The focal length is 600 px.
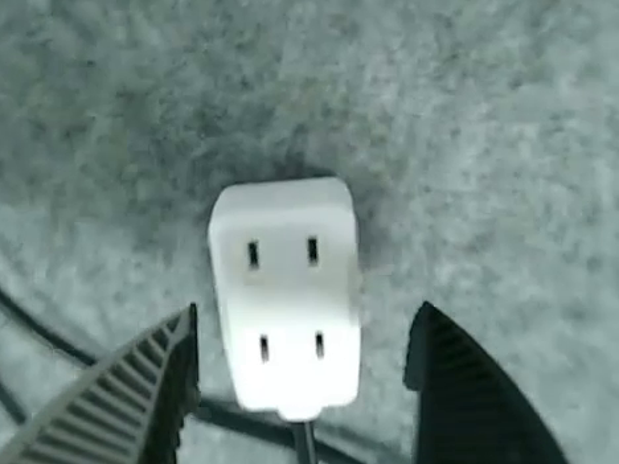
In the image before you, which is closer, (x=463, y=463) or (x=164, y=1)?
(x=463, y=463)

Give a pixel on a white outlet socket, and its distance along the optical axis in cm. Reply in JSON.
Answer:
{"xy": [285, 294], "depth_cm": 12.1}

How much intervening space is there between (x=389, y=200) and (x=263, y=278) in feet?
0.115

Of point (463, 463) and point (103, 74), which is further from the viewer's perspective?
point (103, 74)

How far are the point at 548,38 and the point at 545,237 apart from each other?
0.140ft

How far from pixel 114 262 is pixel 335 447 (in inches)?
3.10

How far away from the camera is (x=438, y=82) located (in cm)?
12.4

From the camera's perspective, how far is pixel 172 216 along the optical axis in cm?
13.9

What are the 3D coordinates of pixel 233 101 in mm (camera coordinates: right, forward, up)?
(-16, 127, 28)

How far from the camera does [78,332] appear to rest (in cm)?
15.5

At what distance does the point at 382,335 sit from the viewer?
150 millimetres

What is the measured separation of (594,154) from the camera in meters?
0.128

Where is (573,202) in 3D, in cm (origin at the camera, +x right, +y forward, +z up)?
(5.6, 13.3, 0.6)

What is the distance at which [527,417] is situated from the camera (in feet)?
0.309

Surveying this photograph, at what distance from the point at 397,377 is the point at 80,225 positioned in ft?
0.289

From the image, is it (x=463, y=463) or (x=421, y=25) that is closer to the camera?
(x=463, y=463)

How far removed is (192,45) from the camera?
122 mm

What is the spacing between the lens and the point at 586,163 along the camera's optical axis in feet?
0.424
